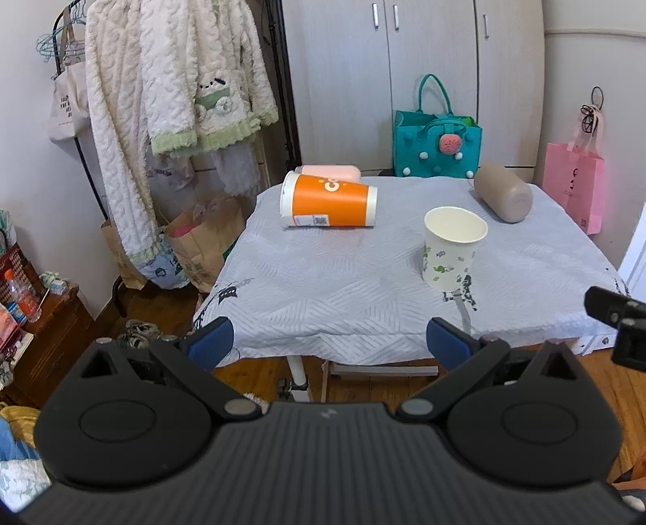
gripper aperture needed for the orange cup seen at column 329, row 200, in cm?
7.1 centimetres

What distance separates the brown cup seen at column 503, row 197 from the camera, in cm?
41.4 centimetres

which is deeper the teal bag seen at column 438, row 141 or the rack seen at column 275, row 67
the rack

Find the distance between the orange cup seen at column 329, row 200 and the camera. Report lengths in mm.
423 millimetres

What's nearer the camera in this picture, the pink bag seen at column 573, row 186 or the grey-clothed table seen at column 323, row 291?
the grey-clothed table

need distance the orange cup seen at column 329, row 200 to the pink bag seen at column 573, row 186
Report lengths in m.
0.928 metres

